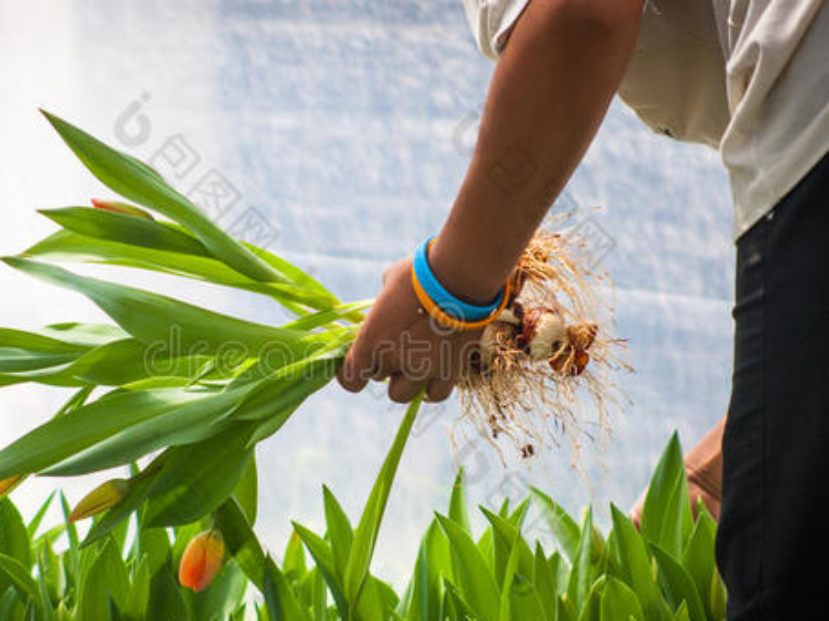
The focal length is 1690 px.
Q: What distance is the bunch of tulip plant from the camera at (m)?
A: Around 1.36 m
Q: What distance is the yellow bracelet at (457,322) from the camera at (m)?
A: Around 1.20 m
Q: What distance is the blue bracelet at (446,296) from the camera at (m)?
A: Around 1.19 m
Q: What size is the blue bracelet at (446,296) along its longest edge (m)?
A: Around 0.06 m
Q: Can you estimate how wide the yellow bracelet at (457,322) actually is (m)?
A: Around 0.06 m
